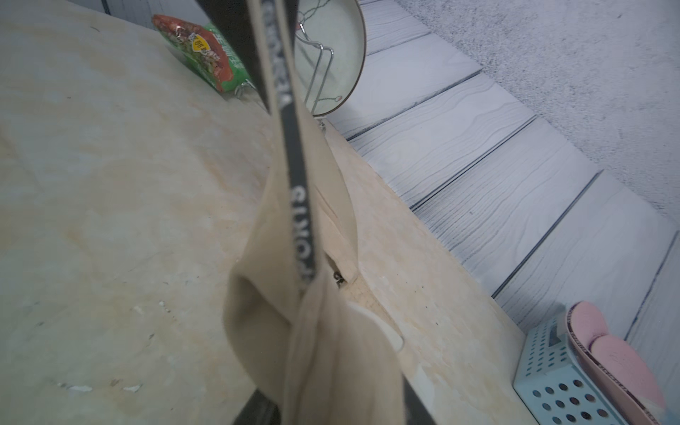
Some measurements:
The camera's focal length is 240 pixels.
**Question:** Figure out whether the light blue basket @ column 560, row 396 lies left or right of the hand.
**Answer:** right

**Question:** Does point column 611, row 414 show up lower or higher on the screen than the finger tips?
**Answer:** lower

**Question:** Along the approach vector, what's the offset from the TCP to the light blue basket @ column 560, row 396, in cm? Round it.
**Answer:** 11 cm

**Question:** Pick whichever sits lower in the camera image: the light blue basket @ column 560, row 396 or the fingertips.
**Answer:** the light blue basket @ column 560, row 396

